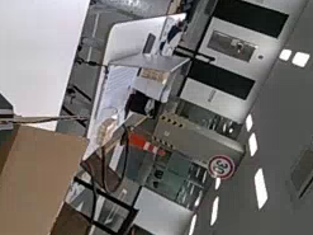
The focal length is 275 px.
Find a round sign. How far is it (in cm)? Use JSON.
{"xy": [220, 165], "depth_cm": 482.9}
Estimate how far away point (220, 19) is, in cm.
953.6
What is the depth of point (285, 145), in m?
4.969
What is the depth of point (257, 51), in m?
9.363
